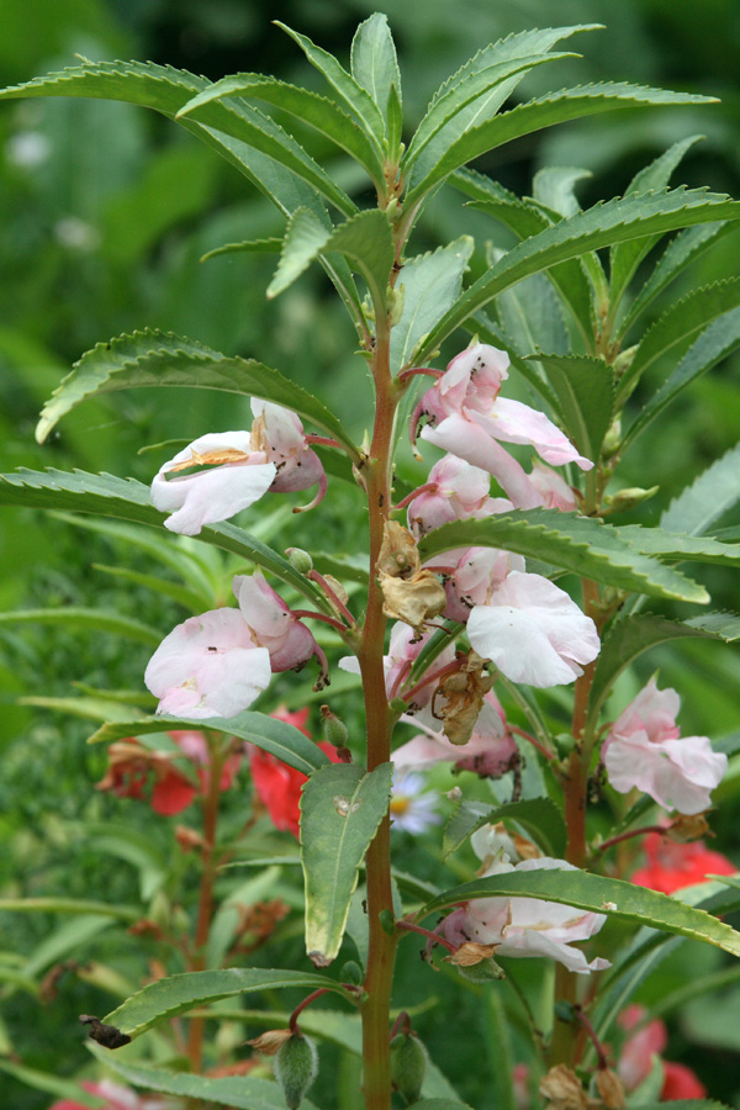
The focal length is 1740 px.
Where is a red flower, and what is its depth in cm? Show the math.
Position in the image: (283, 776)
Endpoints: (275, 826), (299, 709)
Span in the image = √((299 − 275)² + (826 − 709)²) = 119 px
Physical span ≈ 3.3 cm
Distance from the camera = focal length × physical span / span in the image = 1740 × 3.3 / 119 = 48.3 cm
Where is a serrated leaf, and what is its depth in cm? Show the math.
Position in the image: (181, 373)
Endpoints: (73, 368), (339, 422)
Span in the image = √((339 − 73)² + (422 − 368)²) = 271 px
Physical span ≈ 5.1 cm
Distance from the camera = focal length × physical span / span in the image = 1740 × 5.1 / 271 = 32.7 cm
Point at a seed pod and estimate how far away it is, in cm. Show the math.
Position in the image: (408, 1066)
Endpoints: (405, 1034), (411, 1103)
Span in the image = √((411 − 405)² + (1103 − 1034)²) = 69 px
Physical span ≈ 1.5 cm
Distance from the camera = focal length × physical span / span in the image = 1740 × 1.5 / 69 = 37.8 cm
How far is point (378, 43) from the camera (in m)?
0.385
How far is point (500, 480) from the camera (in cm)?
35.1
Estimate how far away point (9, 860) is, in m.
0.619
